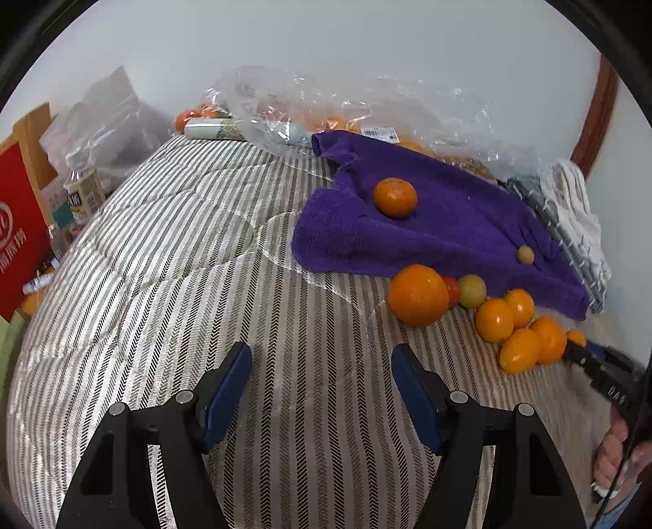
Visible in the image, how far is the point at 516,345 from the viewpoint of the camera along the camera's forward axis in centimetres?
12.9

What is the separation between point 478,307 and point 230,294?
17.0 centimetres

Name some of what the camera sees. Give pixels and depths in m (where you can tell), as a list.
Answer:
- red box (20, 236)
- towel (448, 228): 0.232 m

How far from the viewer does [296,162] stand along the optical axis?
26.6 cm

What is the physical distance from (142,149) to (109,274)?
350 mm

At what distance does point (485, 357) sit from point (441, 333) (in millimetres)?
42

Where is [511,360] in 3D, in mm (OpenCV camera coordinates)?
(128, 53, 128)

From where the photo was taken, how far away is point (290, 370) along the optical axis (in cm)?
11.9

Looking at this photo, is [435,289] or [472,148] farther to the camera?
[472,148]

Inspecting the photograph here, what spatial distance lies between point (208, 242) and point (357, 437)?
154 mm

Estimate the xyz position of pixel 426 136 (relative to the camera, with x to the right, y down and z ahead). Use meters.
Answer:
(0.172, -0.242, 0.338)

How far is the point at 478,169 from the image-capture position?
36.3 cm

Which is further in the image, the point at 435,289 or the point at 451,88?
the point at 451,88

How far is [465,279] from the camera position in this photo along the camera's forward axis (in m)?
0.161

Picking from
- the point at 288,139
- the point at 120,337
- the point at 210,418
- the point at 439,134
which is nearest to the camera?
the point at 210,418

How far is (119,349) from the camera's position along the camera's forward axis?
0.101 metres

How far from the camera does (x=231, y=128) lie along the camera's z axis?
267mm

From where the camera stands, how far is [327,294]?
154mm
